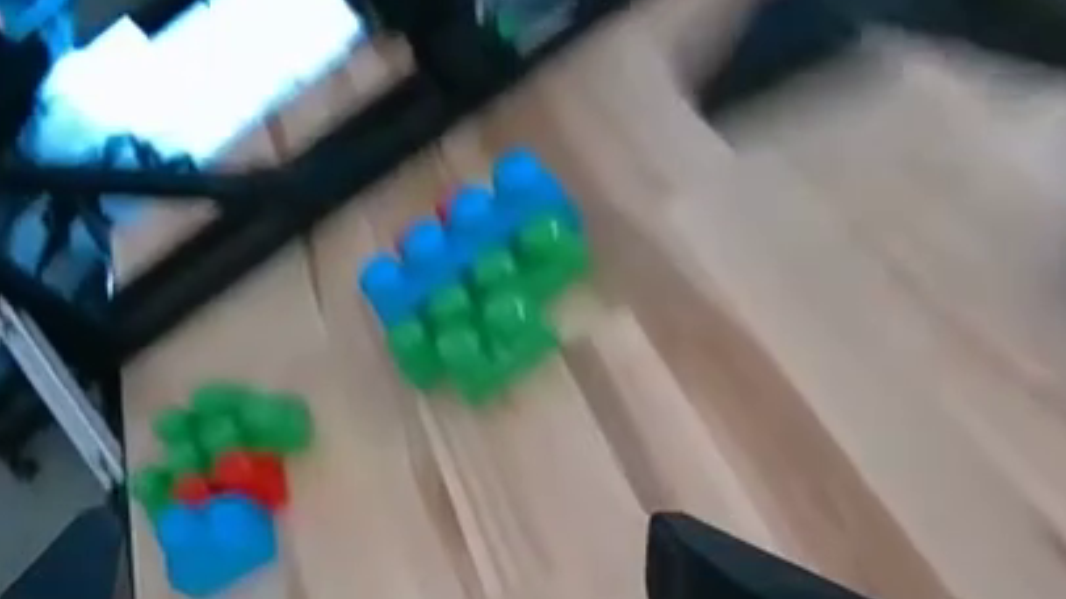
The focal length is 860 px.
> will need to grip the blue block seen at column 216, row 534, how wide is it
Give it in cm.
~6.4cm
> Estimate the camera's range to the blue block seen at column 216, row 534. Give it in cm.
~48.8cm
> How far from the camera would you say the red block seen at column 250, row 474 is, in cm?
~50.9cm
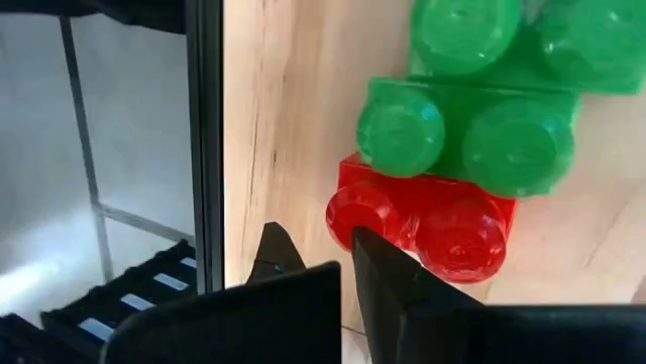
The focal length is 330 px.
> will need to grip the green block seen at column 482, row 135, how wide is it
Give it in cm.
~2.7cm
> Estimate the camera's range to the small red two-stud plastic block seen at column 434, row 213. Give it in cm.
~10.2cm
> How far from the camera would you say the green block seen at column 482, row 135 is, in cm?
~8.9cm
